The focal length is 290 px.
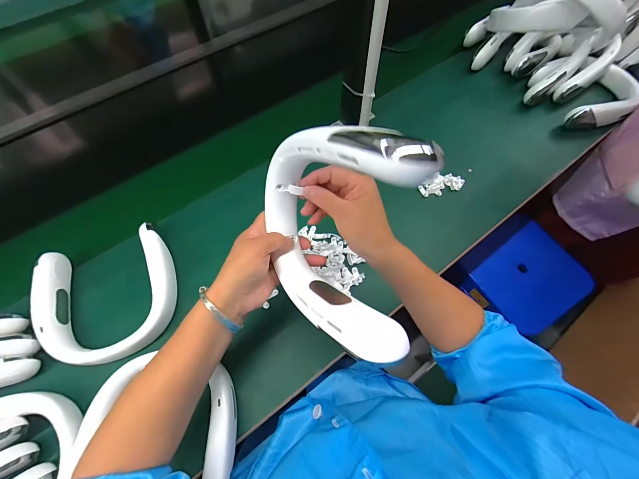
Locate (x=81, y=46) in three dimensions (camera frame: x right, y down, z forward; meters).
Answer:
(-1.658, -1.344, 2.032)

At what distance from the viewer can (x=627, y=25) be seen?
670 mm

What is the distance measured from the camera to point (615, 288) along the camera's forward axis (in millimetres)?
1010

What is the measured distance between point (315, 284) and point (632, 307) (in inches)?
49.56

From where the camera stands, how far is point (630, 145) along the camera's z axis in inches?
23.37

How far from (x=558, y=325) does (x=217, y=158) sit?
1391 millimetres

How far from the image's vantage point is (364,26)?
18.33 inches

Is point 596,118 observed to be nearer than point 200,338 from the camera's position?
No

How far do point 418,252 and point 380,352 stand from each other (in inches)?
14.56

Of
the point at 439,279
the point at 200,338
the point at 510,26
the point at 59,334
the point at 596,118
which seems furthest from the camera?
the point at 510,26

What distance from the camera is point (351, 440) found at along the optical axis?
29.2cm

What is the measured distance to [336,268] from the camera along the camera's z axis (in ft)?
1.652

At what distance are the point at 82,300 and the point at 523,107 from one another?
3.247 ft

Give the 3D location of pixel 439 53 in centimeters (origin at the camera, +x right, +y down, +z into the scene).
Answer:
(30.4, -47.3, 74.0)

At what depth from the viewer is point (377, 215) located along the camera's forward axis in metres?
0.329

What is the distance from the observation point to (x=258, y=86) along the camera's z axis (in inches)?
39.24

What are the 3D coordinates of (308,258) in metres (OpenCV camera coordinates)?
(-0.013, 0.024, 0.371)

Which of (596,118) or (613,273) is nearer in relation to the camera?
(596,118)

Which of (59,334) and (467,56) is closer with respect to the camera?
(59,334)

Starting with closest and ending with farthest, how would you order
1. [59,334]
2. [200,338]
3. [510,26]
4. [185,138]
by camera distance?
1. [200,338]
2. [59,334]
3. [510,26]
4. [185,138]

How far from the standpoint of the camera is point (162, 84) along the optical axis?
2.879 feet

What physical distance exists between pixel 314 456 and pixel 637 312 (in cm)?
128.2

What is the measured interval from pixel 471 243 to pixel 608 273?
0.861m
